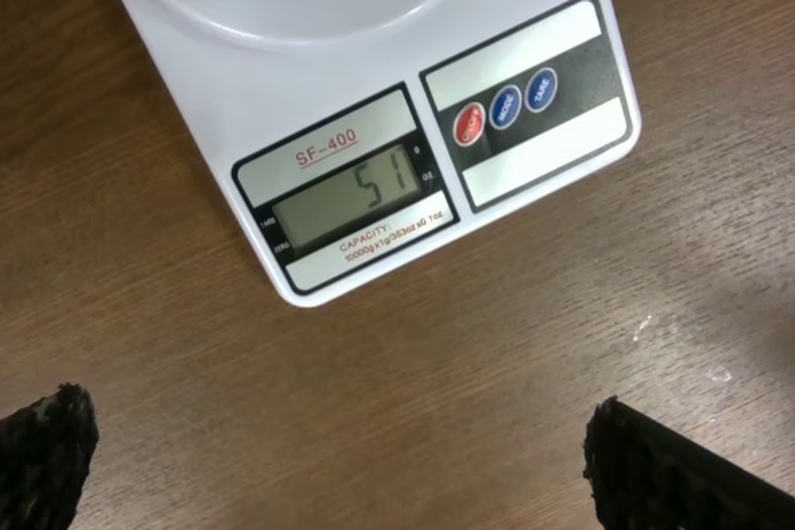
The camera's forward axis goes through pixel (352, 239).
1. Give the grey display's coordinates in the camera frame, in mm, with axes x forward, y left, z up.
(190, -8, 20)
